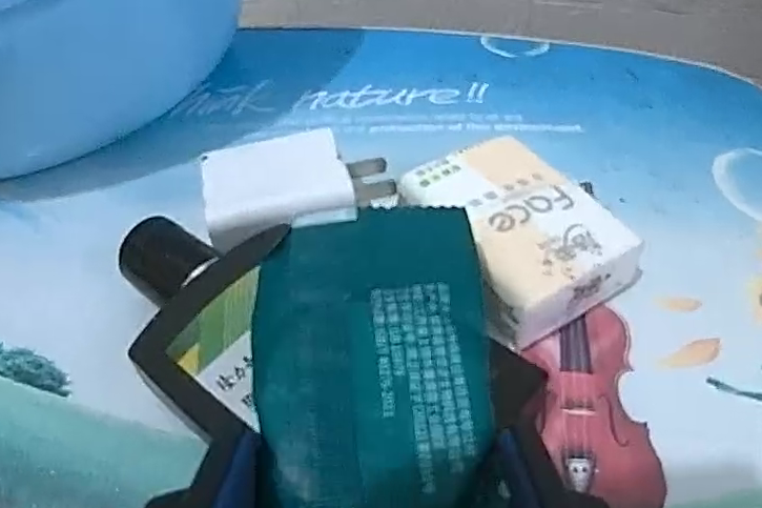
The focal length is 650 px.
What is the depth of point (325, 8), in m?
0.762
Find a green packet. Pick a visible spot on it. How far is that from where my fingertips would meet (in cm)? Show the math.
Where the fingertips would meet: pixel (382, 448), depth ~ 12.9 cm
Green packet: pixel (374, 412), depth ~ 11.5 cm
Forward = object depth - fingertip depth = 11.5 - 12.9 = -1.4 cm
Right of the fingertips ~ -0.2 cm
Down from the fingertips ~ -1.1 cm
Total distance = sqrt(forward**2 + right**2 + down**2) = sqrt((-1.4)**2 + (-0.2)**2 + (-1.1)**2) = 1.8 cm
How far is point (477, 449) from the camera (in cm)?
11.2
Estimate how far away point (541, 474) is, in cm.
9.6
